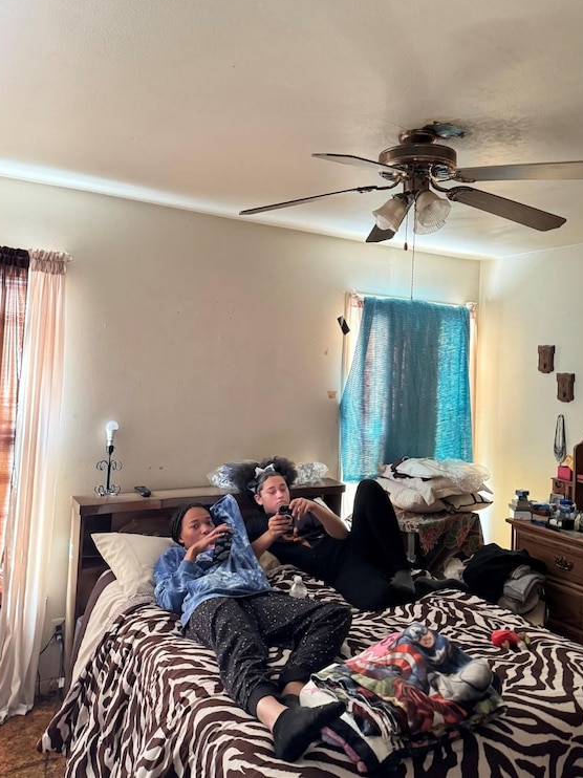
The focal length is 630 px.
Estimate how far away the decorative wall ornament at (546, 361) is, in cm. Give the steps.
Opposite edges: (546, 344), (546, 374)
Real size ≈ 20.9 cm
Apparent size = 374 - 344 = 30 px
Distance = focal length × real size / apparent size = 630 × 20.9 / 30 = 438.9 cm
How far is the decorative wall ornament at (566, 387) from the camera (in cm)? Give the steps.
Opposite edges: (565, 372), (565, 403)
Real size ≈ 20.6 cm
Apparent size = 403 - 372 = 31 px
Distance = focal length × real size / apparent size = 630 × 20.6 / 31 = 418.6 cm
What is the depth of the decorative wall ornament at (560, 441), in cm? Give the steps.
Opposite edges: (559, 414), (559, 463)
Real size ≈ 33.8 cm
Apparent size = 463 - 414 = 49 px
Distance = focal length × real size / apparent size = 630 × 33.8 / 49 = 434.6 cm
